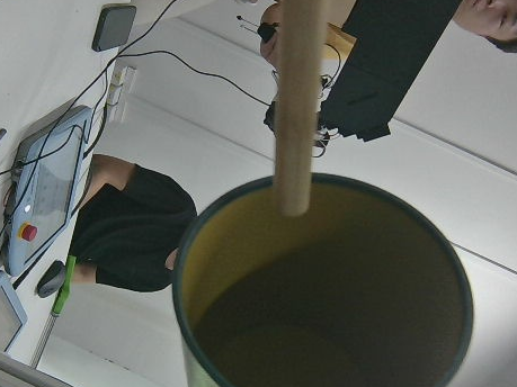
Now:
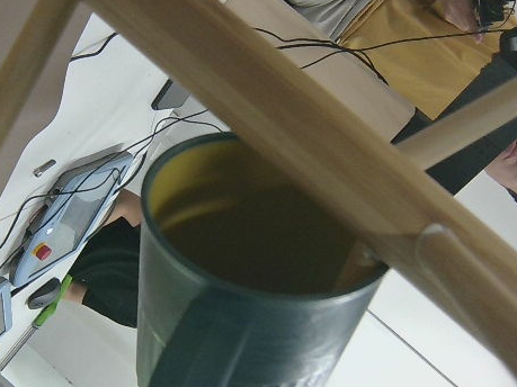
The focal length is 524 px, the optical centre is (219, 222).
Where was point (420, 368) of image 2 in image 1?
hidden
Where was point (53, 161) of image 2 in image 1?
[3, 130]
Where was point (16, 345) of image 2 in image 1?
[41, 338]
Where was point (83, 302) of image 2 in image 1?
[97, 280]
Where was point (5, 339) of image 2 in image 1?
[26, 334]
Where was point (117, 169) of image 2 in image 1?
[78, 126]
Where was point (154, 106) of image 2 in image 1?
[96, 47]
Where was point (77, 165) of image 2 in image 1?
[33, 131]
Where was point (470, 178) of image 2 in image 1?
[446, 23]
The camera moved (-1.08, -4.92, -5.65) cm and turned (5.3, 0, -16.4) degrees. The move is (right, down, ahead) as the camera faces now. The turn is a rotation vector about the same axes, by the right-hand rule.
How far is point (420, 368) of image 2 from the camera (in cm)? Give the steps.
Same point in image 1: hidden, so can't triangulate
Estimated depth ~ 250.8 cm
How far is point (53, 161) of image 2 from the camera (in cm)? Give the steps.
Same point in image 1: (3, 130)
Lens distortion: small
With the camera's turn undone = (3, 130) rotated by (-5.3, 0, 16.4) degrees = (34, 123)
Shift in y = 123 - 161 = -38 px
Pixels from centre = 123 - 222 = -99 px
Depth = (focal length * move down - pixels from centre * move ahead) / shift = (524 * (-4.92) - (-99) * (-5.65)) / (-38) = (-2578.08 - 559.35) / (-38) = -3137.43 / (-38) = 82.6 cm
